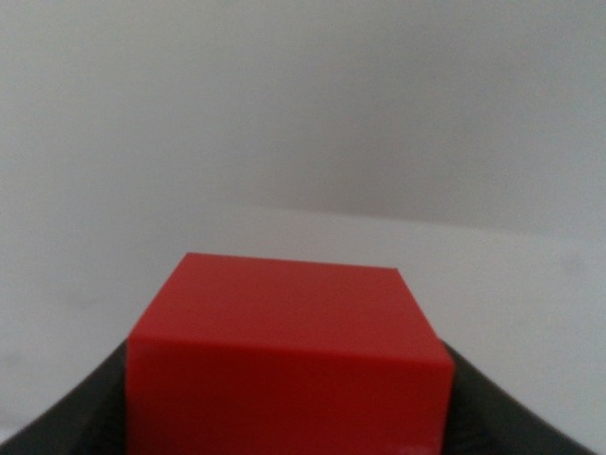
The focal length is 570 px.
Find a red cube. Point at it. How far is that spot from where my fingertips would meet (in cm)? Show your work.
Where the fingertips would meet: pixel (272, 384), depth ≈ 11.9 cm
Red cube: pixel (289, 360), depth ≈ 8.9 cm
Ahead = object depth - fingertip depth = 8.9 - 11.9 = -3.0 cm
Right of the fingertips ≈ 0.1 cm
Down from the fingertips ≈ -1.2 cm
Distance = √(ahead² + right² + down²) = √((-3.0)² + 0.1² + (-1.2)²) = 3.2 cm
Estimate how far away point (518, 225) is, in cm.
17.9
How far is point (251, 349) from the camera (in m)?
0.089
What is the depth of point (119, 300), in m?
0.194
